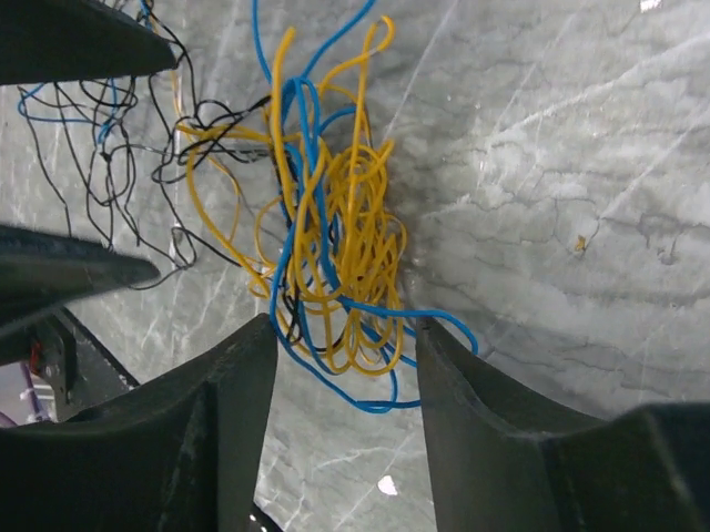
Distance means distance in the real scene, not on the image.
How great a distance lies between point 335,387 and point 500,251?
3.68 inches

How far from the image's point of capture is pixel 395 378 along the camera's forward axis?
0.600ft

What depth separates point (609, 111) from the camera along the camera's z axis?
0.121m

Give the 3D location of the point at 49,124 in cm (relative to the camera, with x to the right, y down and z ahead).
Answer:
(-24.8, -11.5, 39.0)

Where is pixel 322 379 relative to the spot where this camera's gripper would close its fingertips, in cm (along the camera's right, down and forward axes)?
(-1.1, 3.1, 6.1)

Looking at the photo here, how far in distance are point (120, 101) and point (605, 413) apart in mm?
309

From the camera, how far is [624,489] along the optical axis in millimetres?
36

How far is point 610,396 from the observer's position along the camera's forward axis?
0.432 ft

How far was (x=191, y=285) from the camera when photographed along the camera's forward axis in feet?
0.905

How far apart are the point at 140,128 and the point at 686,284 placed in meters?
0.285

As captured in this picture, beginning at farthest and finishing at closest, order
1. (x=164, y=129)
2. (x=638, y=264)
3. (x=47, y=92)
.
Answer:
(x=47, y=92) > (x=164, y=129) > (x=638, y=264)

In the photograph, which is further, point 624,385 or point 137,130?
point 137,130

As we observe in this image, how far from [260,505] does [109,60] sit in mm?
227

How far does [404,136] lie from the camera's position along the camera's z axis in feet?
0.538

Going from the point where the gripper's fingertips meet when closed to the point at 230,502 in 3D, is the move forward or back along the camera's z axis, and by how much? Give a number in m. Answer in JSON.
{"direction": "back", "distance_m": 0.053}

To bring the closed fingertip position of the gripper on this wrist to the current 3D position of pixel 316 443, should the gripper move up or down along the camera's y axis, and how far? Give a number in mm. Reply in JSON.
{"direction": "down", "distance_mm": 64}

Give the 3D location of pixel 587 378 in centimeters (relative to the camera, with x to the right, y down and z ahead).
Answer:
(6.6, 3.2, 13.5)

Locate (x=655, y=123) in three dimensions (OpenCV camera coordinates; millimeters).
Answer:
(73, -35, 115)

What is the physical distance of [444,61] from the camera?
0.492ft

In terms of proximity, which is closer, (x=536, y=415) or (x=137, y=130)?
(x=536, y=415)

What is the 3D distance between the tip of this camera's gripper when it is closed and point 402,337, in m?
0.029

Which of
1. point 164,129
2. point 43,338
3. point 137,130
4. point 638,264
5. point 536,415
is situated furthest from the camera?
point 43,338

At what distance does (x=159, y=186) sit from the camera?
0.284m

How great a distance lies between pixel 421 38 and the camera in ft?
0.506

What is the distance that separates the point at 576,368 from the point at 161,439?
0.115 m

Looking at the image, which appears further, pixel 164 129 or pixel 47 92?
pixel 47 92

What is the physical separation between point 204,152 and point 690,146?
206 mm
